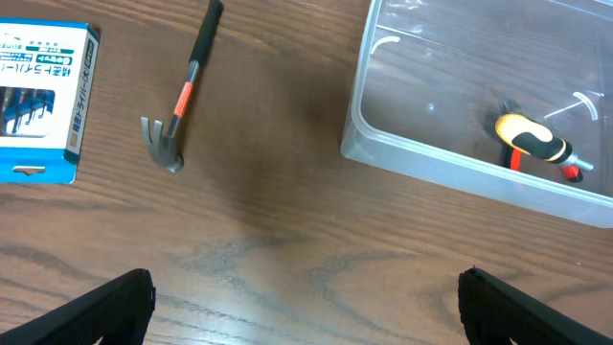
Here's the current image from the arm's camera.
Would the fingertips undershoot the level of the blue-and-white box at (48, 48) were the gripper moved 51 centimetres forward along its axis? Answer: no
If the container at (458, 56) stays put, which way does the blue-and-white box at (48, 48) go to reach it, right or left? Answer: right
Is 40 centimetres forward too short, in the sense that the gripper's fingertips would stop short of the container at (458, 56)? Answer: no
